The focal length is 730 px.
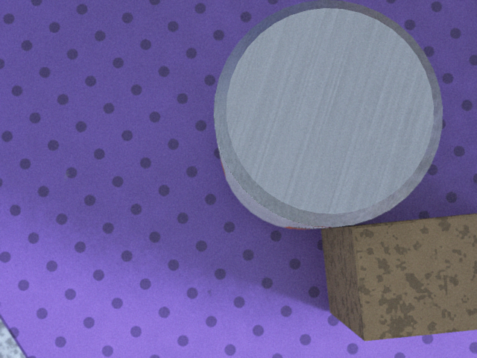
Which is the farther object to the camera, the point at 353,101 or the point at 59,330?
the point at 59,330

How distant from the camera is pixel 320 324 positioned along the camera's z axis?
336 millimetres

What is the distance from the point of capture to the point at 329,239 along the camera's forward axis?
313mm

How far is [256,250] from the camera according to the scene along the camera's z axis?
1.112ft

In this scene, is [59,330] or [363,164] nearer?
[363,164]

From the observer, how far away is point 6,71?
345mm

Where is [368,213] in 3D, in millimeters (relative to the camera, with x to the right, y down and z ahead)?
(41, 11, 232)

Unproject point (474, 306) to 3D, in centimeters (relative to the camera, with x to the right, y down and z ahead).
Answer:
(7.9, 4.3, 24.6)

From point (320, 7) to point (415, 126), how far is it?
4.9cm

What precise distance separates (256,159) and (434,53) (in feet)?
0.50

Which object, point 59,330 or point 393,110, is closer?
point 393,110

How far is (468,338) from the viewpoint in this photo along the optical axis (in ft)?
1.10

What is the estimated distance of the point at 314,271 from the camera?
0.34 metres

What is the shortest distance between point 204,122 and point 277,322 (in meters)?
0.10

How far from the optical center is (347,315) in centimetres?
27.9

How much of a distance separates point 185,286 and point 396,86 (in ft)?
0.49

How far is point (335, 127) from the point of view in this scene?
0.762ft

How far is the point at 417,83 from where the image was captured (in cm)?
23.4

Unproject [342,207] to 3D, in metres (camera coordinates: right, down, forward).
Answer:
(0.033, 0.009, 0.230)

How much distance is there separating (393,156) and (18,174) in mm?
187

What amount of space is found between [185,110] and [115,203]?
2.14 inches
